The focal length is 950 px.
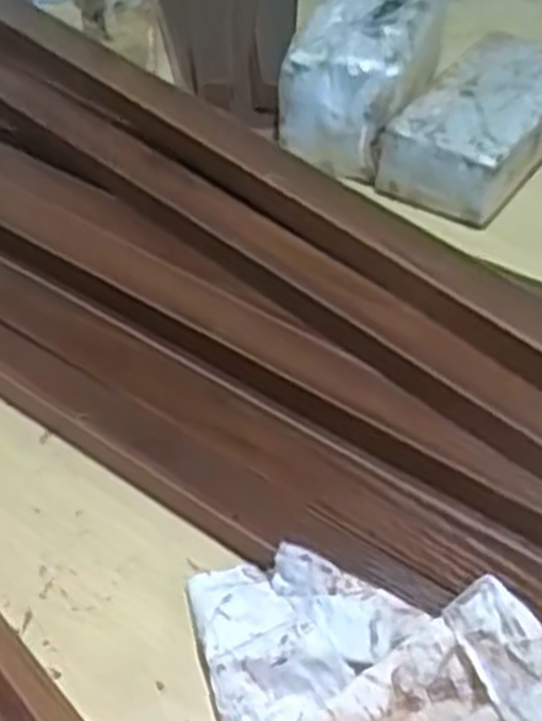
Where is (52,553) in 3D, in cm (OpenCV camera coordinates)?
(-13.3, 11.8, 56.2)

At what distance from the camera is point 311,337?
65.2 cm

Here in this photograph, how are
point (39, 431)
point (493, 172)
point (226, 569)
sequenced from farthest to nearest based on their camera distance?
point (493, 172) > point (39, 431) > point (226, 569)

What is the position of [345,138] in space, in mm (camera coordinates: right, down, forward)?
(60, -186, 855)

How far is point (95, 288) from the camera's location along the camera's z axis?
2.308 feet

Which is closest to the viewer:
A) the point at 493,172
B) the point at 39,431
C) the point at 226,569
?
the point at 226,569

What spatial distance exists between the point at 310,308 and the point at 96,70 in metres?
0.334

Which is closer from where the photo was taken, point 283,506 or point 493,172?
point 283,506

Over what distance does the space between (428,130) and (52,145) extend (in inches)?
12.09

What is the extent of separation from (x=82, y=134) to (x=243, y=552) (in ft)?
1.342

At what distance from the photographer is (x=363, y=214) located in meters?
0.675

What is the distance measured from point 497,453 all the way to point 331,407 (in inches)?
4.20

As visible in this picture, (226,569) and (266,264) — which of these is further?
(266,264)

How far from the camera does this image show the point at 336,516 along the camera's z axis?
57.1 centimetres

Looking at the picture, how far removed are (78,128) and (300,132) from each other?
19.3cm

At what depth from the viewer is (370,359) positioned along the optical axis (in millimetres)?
633

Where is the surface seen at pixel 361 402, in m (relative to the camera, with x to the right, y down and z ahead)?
(0.056, 0.028, 0.622)

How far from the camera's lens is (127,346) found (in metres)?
0.664

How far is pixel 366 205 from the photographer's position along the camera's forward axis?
0.680m

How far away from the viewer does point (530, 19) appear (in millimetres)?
1183

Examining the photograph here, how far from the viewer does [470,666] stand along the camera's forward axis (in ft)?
1.601

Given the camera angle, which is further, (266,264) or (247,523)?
(266,264)

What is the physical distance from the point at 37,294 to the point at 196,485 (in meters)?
0.212
